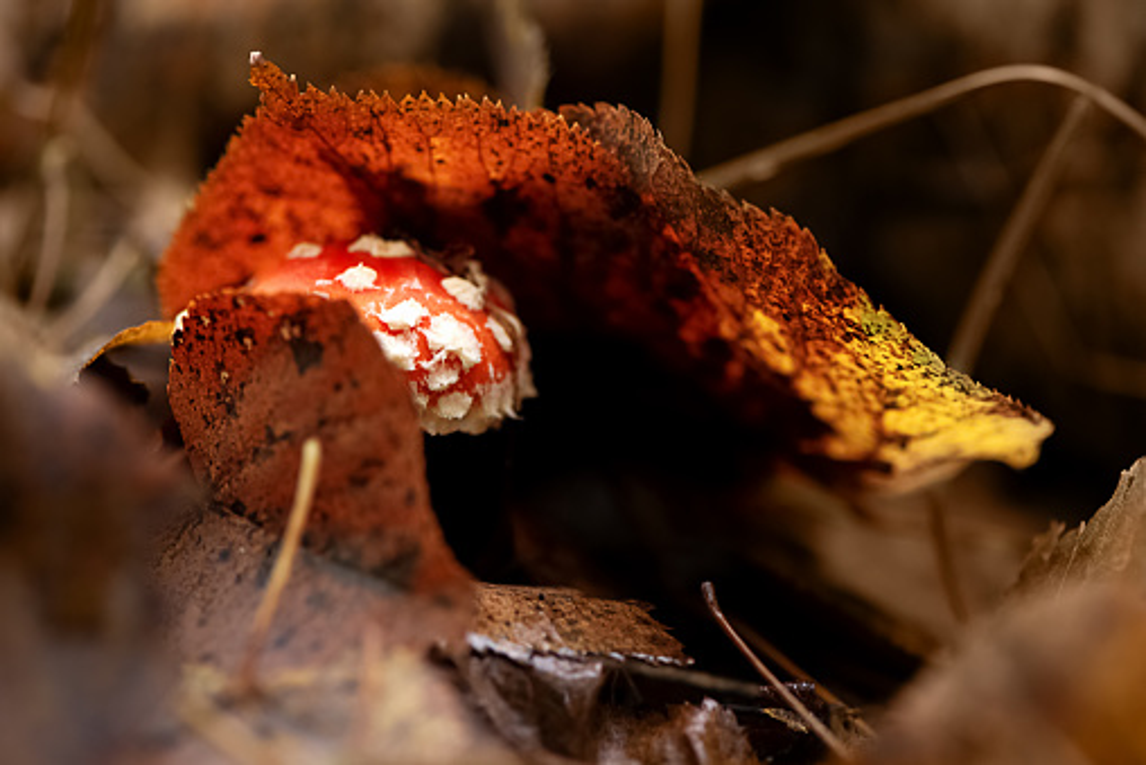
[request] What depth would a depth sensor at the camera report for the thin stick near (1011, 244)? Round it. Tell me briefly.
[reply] 14 cm or so.
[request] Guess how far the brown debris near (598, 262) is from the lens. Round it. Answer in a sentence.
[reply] That's 12 cm.
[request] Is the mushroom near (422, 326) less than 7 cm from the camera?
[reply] No
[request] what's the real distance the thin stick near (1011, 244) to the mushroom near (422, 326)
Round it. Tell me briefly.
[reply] Best guess: 6 cm.
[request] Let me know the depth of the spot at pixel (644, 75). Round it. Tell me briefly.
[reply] 18 cm or so.
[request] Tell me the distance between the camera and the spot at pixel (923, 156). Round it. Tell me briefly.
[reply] Close to 17 cm.
